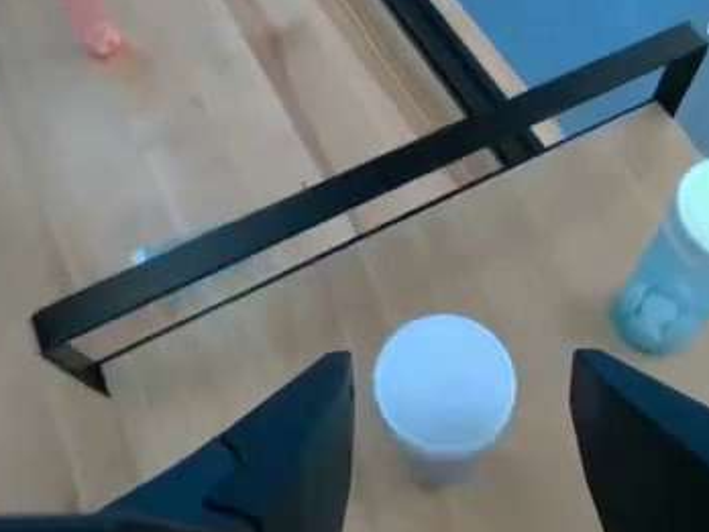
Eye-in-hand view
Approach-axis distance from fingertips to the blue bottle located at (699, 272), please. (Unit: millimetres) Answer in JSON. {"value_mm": 35}
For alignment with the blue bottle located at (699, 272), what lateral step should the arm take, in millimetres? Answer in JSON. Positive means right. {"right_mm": 51}
